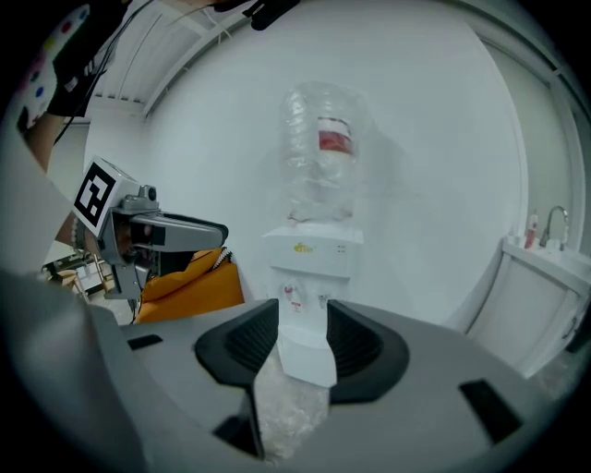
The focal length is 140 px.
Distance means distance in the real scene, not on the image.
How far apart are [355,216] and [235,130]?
849 mm

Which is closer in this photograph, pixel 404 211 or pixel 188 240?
pixel 188 240

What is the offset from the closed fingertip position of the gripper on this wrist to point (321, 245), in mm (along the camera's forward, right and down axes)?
(240, 62, -26)

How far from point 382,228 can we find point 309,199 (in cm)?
36.9

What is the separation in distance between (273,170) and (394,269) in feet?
2.460

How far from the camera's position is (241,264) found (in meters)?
0.892

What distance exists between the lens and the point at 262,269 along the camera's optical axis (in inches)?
32.68

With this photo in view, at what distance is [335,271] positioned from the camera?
34.7 cm

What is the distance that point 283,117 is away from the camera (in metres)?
0.377

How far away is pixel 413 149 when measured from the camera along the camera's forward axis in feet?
1.374

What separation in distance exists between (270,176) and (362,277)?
0.679 m

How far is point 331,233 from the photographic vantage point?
1.224ft

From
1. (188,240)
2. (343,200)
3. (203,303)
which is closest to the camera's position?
(188,240)

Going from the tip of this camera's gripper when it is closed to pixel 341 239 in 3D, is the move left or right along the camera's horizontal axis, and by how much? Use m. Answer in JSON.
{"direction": "right", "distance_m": 0.107}

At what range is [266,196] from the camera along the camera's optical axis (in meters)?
0.703

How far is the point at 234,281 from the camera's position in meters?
0.902

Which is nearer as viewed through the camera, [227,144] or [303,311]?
[303,311]

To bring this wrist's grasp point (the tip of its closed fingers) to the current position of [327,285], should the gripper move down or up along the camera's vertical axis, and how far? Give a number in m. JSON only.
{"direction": "down", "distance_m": 0.101}

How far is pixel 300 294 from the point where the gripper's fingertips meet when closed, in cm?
38.0

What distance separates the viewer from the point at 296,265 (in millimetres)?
387

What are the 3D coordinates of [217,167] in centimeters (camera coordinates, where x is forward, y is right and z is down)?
(78.6, -54.2, -44.2)

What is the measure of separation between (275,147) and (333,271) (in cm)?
63.5

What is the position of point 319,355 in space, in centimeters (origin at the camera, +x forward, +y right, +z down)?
(56.8, 10.1, 60.8)

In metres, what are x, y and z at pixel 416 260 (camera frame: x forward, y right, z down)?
(0.508, 0.522, 0.113)

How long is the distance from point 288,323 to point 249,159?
0.832 m

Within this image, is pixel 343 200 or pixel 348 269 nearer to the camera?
pixel 348 269

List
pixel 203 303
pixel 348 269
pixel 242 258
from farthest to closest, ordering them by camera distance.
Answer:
pixel 242 258, pixel 203 303, pixel 348 269
